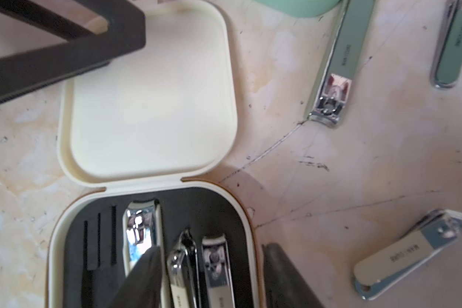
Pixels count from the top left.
Which way — right or left — should the gripper move to back off from the long green clipper at pixel column 340, row 61? left
Can you tell me if the shorter clipper at pixel column 457, row 38 is right or left of the long green clipper at pixel column 340, row 61 in this shot? right
moving the gripper 6 in forward: do the fingertips end up short of the long green clipper at pixel column 340, row 61? Reply YES or NO. NO
